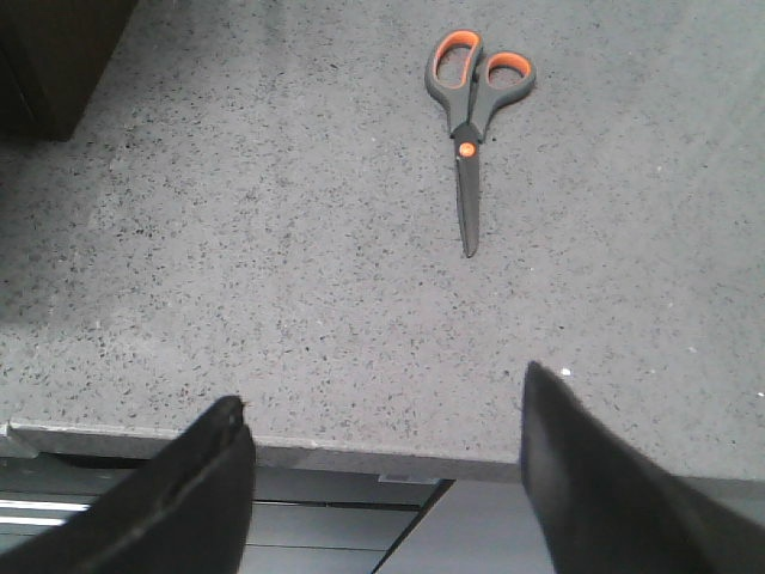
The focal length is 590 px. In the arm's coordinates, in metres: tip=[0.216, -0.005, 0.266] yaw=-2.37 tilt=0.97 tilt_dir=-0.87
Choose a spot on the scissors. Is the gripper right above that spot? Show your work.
Scissors: pixel (470, 120)
Going straight down, the gripper lands at: (358, 568)
Gap right in the picture ~ 0.074 m
Gap up in the picture ~ 0.271 m
Picture right, in the arm's axes = (cos(yaw), sin(yaw)) = (cos(-2.37), sin(-2.37)) = (-0.717, -0.697)
Picture up, in the arm's axes = (-sin(yaw), cos(yaw)) = (0.697, -0.717)
Move = gap right * picture right + gap up * picture up = 0.074 * (-0.717, -0.697) + 0.271 * (0.697, -0.717) = (0.136, -0.246) m
Target = tip + move = (0.216, -0.005) + (0.136, -0.246) = (0.352, -0.251) m
Length of the move = sqrt(0.136**2 + (-0.246)**2) = 0.281 m
Lined up (within 0.02 m)? 0.281 >= 0.02, so no
